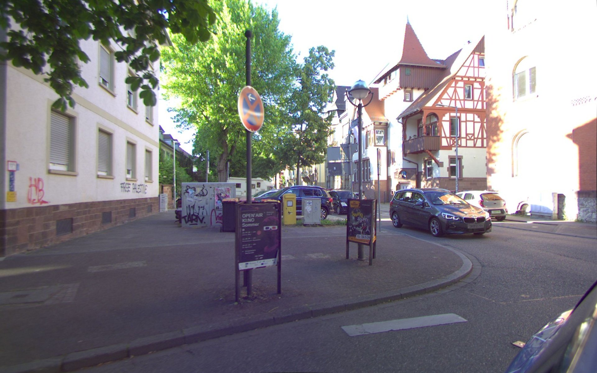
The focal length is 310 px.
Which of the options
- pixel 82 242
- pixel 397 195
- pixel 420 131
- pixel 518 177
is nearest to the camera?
pixel 82 242

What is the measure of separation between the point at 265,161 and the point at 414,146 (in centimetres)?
1760

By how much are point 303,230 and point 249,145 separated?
33561 mm

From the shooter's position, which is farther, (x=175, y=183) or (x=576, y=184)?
(x=175, y=183)

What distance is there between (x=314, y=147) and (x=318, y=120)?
6.80 feet

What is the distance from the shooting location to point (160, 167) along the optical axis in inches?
876

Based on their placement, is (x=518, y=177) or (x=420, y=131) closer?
(x=518, y=177)

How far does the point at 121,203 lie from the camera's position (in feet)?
40.2

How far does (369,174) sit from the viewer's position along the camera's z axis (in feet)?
122

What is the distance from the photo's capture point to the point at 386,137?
35.5 metres

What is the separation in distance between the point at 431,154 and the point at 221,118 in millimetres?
20486

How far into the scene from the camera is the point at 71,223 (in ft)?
28.3

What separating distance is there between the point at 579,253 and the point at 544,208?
32.5 feet

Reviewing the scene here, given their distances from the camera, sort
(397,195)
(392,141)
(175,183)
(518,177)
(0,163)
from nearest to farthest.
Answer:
(0,163) → (397,195) → (518,177) → (175,183) → (392,141)

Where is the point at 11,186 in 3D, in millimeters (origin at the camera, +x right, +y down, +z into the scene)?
(-5836, 61, 6356)

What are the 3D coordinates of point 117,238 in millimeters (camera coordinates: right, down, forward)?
(-4903, 1480, 8563)

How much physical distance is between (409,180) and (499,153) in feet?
47.2

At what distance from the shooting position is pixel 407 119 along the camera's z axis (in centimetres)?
3239

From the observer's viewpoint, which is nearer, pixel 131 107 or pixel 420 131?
pixel 131 107

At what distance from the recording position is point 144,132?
15.5 metres

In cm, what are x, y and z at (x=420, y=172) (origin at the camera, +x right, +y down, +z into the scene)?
(1325, -102, 3243)

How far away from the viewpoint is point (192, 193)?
11637 millimetres

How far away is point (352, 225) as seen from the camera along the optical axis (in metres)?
6.62
